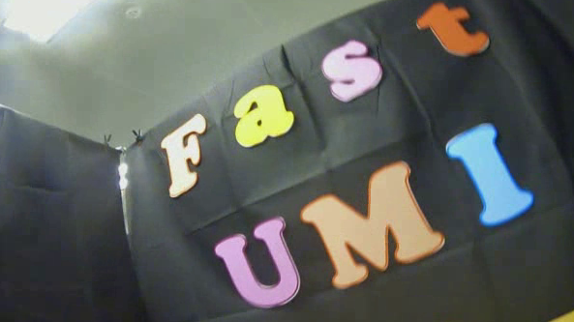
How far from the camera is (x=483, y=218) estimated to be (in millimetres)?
631

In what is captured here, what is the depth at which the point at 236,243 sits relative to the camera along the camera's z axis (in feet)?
3.112

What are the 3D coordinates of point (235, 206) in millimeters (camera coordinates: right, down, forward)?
(-163, 155, 992)

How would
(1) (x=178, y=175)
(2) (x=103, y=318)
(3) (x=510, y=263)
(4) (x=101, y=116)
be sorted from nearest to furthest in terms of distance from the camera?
(3) (x=510, y=263)
(2) (x=103, y=318)
(1) (x=178, y=175)
(4) (x=101, y=116)

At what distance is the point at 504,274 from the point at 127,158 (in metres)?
1.562

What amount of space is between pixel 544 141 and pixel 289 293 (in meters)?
0.826

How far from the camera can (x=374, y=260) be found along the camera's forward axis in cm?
72.8

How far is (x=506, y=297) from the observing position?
0.537 metres

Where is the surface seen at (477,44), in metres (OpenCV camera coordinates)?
(0.531, -0.432, 0.781)

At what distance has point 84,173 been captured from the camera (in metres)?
1.250

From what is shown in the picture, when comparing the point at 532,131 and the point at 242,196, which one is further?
the point at 242,196

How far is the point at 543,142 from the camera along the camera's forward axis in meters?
0.606

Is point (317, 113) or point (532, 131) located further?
point (317, 113)

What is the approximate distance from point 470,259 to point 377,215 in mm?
263

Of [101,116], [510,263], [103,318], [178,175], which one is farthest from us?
[101,116]

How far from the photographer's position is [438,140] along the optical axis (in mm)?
751

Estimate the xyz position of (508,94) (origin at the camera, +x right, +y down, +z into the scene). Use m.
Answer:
(0.566, -0.239, 0.692)

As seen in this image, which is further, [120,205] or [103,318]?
[120,205]

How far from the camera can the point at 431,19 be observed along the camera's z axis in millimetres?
889

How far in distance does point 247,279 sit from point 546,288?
2.712 ft

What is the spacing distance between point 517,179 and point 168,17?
61.79 inches

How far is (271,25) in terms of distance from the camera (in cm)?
130.6

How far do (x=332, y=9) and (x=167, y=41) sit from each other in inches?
30.47
